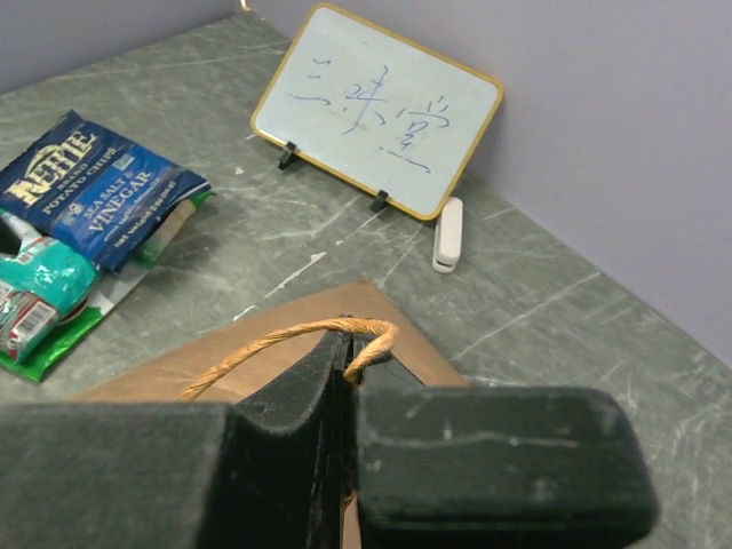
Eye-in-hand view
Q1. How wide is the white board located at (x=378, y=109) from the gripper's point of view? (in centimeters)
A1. 20.8 cm or so.

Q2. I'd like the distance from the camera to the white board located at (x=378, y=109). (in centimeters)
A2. 61.5 cm from the camera.

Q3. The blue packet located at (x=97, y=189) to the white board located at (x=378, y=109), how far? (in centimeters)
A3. Around 36.1 cm.

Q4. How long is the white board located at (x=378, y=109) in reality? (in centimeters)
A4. My estimate is 29.7 cm.

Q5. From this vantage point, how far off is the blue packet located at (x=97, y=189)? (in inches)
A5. Close to 19.9 in.

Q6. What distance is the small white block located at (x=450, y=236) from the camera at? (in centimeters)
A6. I'd estimate 57.2 cm.

